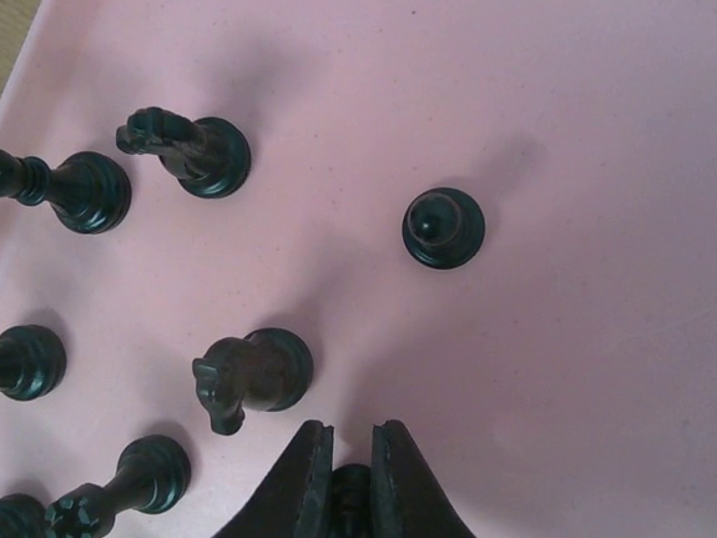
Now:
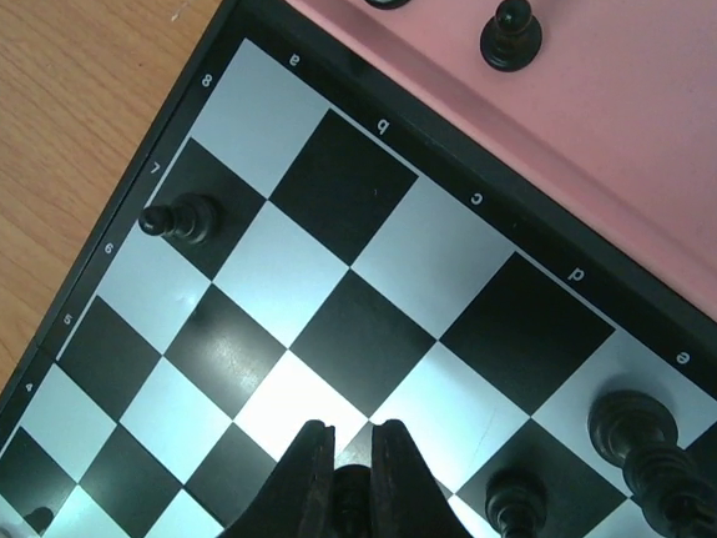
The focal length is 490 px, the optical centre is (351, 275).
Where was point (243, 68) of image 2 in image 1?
out of view
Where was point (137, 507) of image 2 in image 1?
out of view
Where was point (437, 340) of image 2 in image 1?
out of view
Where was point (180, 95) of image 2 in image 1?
out of view
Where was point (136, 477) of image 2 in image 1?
out of view
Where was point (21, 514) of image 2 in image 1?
out of view
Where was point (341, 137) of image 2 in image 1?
out of view
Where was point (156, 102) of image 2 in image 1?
out of view
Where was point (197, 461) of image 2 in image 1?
out of view
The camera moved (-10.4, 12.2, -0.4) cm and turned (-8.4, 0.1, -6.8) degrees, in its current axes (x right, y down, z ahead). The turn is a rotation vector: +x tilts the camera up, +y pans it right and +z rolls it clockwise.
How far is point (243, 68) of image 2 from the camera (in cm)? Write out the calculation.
Same point in image 1: out of view, so can't triangulate
Estimated depth ~ 14.0 cm
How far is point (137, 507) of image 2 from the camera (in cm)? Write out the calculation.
Same point in image 1: out of view, so can't triangulate
Estimated depth ~ 17.0 cm
